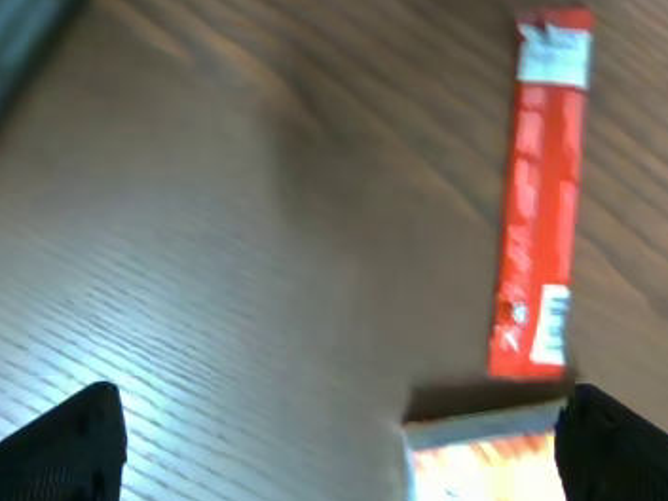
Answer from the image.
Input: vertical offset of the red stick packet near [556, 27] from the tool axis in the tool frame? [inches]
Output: 0.9in up
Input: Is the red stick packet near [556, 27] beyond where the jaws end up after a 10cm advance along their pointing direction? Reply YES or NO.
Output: YES
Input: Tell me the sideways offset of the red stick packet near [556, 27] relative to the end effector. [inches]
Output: 3.7in right
